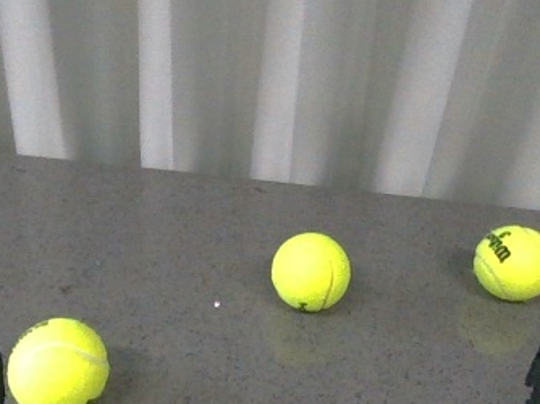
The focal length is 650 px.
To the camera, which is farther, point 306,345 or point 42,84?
point 42,84

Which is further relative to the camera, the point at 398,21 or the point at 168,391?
the point at 398,21

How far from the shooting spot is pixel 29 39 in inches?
27.56

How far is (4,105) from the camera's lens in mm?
768

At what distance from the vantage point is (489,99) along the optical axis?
72.3 cm

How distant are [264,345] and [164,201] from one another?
25.4cm

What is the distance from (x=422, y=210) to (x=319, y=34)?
23.2 cm

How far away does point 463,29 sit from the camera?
678 mm

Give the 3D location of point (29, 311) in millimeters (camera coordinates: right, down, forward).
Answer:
(-202, 91, 521)

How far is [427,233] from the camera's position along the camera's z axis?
0.71 m

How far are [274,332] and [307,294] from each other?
4.2 cm

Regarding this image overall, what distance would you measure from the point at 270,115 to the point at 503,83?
24.7 centimetres

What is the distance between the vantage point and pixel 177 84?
0.72 meters

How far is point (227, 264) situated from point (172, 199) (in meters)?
0.14

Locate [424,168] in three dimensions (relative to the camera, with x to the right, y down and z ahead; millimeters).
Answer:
(173, -37, 757)

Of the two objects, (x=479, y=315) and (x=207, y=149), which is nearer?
(x=479, y=315)

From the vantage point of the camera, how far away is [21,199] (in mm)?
685

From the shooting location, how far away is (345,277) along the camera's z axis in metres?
0.55

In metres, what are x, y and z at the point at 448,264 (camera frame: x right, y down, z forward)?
(0.176, 0.063, 0.660)

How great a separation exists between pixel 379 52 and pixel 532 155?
0.21 metres

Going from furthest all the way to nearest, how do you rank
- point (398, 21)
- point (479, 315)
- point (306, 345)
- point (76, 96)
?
point (76, 96), point (398, 21), point (479, 315), point (306, 345)

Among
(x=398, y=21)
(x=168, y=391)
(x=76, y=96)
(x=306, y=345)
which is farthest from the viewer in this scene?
(x=76, y=96)

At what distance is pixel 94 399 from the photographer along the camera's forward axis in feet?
1.40
